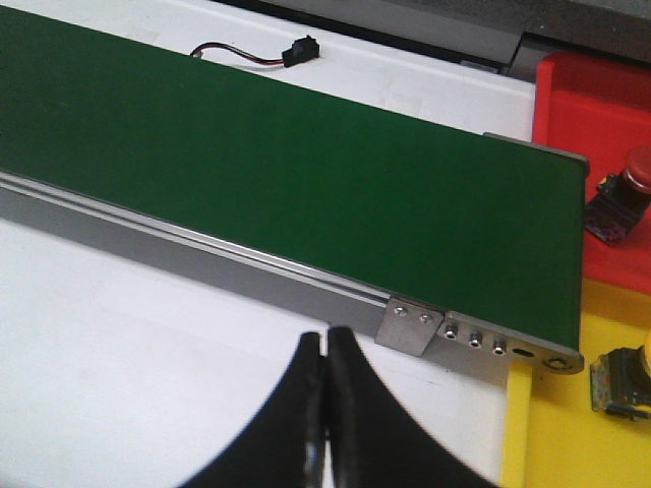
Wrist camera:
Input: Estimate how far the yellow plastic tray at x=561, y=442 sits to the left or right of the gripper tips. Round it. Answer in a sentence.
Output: Lining my fingers up with the yellow plastic tray at x=561, y=442 takes a sideways move of 0.15 m to the right.
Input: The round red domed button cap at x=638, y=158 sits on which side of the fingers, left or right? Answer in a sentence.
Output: Aligning the TCP with the round red domed button cap at x=638, y=158 requires a shift to the right.
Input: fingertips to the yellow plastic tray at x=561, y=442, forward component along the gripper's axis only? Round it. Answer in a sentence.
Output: The fingertips would come level with the yellow plastic tray at x=561, y=442 after a forward move of 0.16 m.
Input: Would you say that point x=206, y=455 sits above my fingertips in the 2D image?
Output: No.
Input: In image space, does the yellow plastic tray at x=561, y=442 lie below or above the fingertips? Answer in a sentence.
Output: In the image, the yellow plastic tray at x=561, y=442 is below the fingertips.
